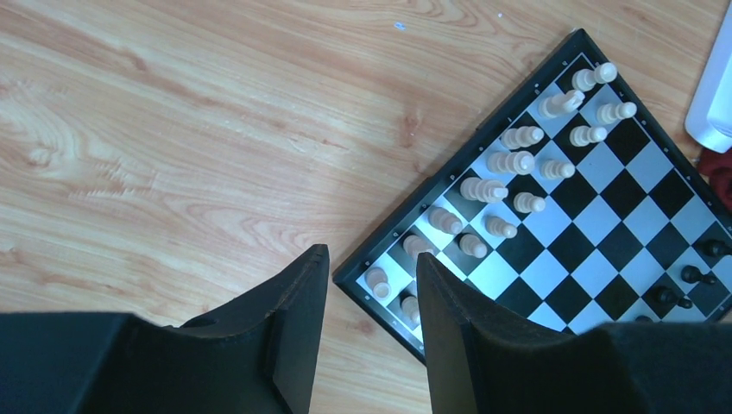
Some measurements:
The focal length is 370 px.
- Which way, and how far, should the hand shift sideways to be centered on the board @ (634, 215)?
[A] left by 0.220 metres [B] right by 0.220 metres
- [B]
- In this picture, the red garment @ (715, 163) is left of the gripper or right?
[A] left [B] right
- [B]
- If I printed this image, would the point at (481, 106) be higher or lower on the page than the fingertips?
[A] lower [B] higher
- [B]
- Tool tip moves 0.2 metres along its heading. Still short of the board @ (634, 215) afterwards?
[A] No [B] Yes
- [A]
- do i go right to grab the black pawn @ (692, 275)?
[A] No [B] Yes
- [B]
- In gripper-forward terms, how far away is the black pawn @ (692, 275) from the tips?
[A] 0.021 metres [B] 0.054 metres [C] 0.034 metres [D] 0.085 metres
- [D]
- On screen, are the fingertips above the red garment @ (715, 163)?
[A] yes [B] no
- [B]
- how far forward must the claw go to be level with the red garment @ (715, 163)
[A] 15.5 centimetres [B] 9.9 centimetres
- [A]
